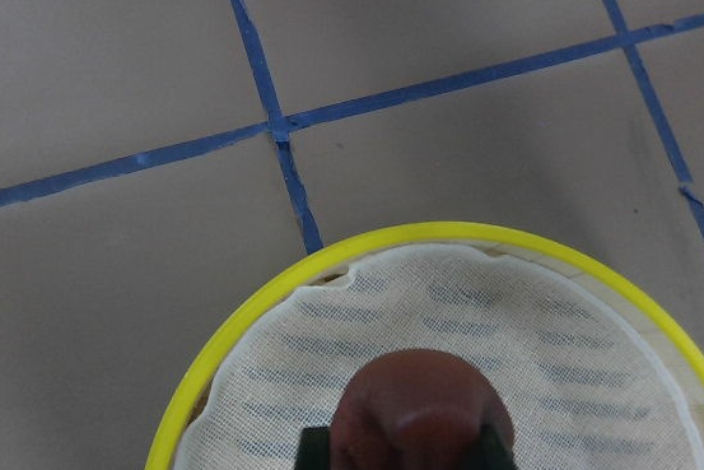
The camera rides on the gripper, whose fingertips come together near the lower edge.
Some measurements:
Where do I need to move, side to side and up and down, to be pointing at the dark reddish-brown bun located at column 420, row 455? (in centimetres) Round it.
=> Right: 0 cm / up: 1 cm
